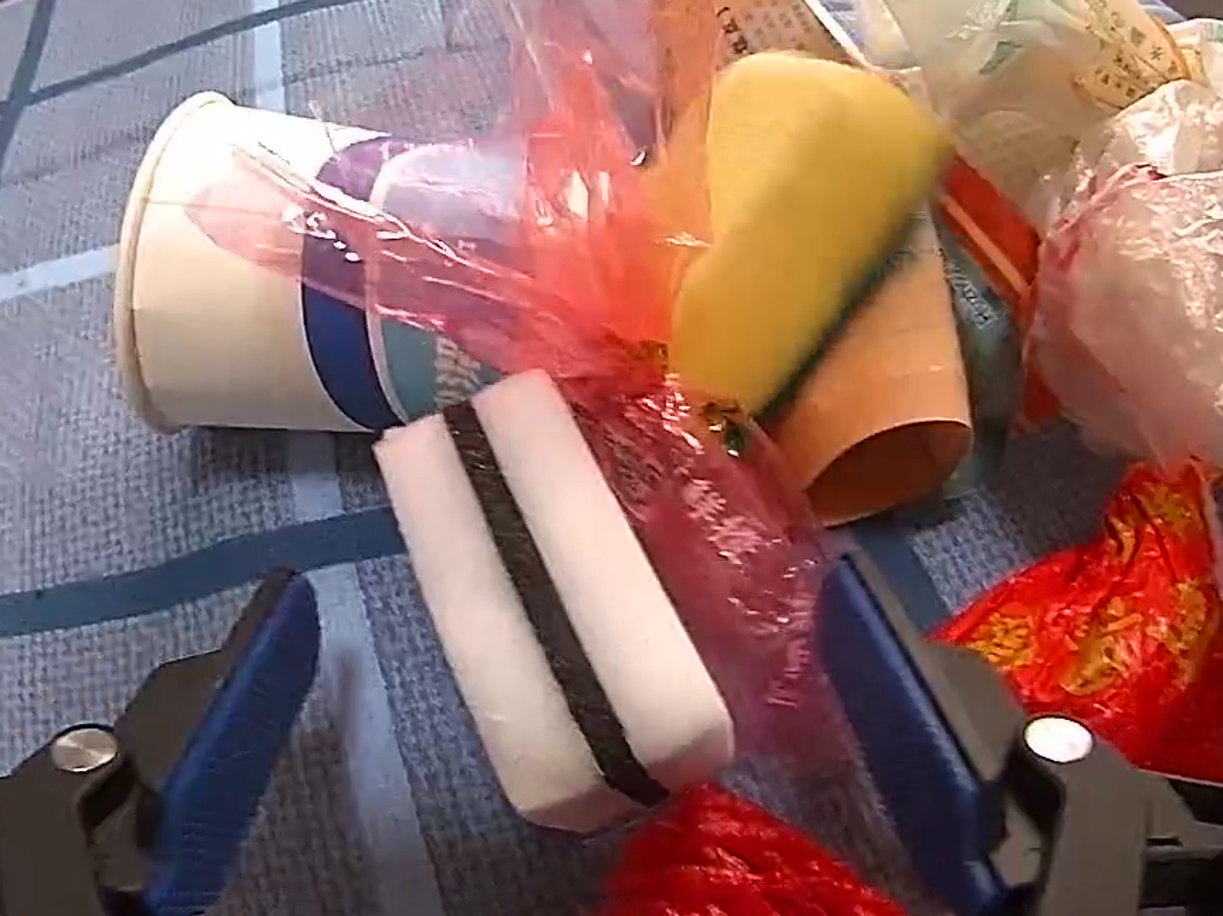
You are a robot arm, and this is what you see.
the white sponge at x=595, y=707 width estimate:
2.7 centimeters
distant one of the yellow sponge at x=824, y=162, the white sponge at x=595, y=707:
the yellow sponge
